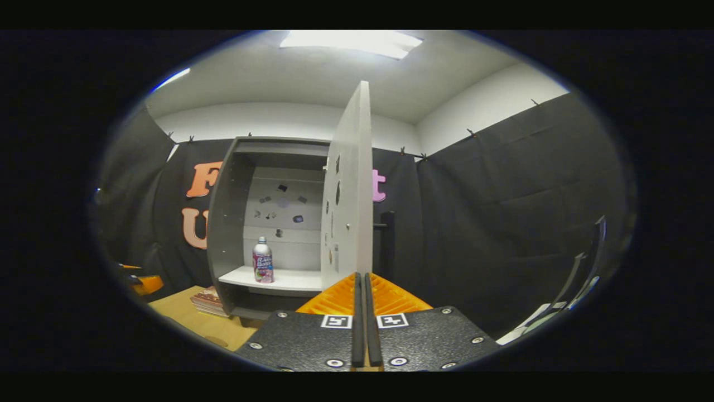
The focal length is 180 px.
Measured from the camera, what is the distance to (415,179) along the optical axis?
129.7cm

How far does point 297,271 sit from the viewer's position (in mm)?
771

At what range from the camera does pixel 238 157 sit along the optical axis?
620 mm

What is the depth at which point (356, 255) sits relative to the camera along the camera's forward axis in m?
0.147

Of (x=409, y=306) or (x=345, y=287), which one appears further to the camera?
(x=345, y=287)

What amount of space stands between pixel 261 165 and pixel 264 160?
8.9 cm

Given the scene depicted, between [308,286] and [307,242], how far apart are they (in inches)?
13.52

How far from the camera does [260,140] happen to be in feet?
2.109

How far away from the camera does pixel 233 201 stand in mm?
630

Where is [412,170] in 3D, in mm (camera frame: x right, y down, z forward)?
(420, -304, 1303)

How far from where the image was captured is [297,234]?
86.3cm

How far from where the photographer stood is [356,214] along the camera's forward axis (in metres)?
0.160

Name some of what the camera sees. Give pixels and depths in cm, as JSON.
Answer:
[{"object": "bottle", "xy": [261, 268], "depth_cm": 51.0}]

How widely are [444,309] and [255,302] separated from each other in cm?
85.2

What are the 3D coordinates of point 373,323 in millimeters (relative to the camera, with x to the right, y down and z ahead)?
(7, 61, 64)

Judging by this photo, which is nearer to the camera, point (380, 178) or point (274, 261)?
point (274, 261)

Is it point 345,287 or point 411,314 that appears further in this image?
point 345,287

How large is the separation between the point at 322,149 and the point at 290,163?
0.211 meters
